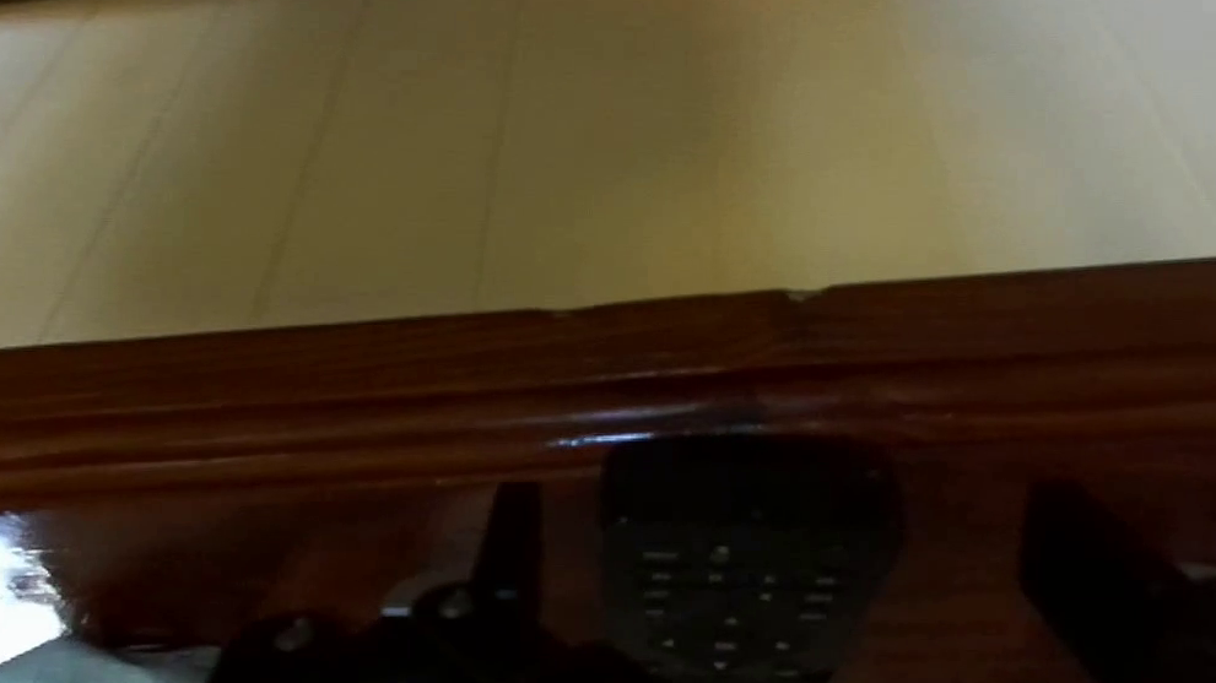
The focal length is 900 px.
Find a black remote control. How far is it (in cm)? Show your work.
Pixel: (749, 564)
Endpoints: (601, 581), (889, 571)
Apparent size = sqrt((889 - 601)**2 + (581 - 571)**2) = 288 px
Real size ~ 5.8 cm
Distance from the camera = focal length * real size / apparent size = 900 * 5.8 / 288 = 18.1 cm
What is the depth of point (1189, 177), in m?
0.324
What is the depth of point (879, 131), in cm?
35.9
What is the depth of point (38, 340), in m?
0.334
